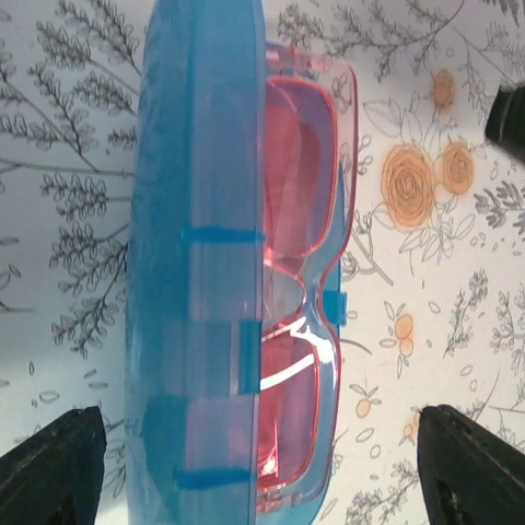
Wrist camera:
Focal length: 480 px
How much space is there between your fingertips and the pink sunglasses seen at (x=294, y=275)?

5.6 cm.

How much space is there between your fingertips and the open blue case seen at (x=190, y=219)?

4.5 cm.

